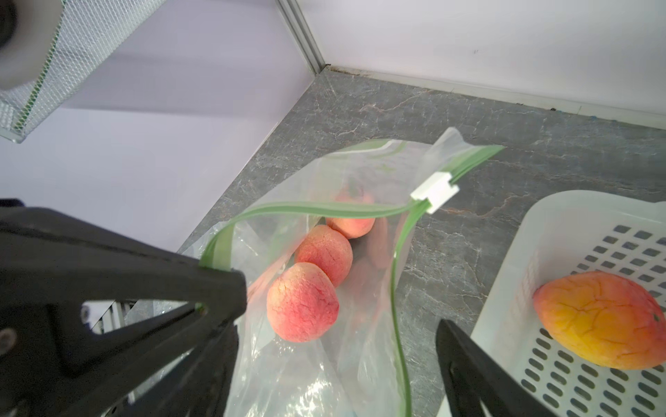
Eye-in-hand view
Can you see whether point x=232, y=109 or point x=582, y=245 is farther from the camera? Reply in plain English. Point x=232, y=109 is deeper.
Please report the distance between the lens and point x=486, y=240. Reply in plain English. Around 279 mm.
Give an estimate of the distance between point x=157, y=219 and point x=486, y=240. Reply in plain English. Looks like 619 mm.
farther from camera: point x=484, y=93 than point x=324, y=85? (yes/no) No
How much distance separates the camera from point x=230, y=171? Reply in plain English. That's 586 mm.
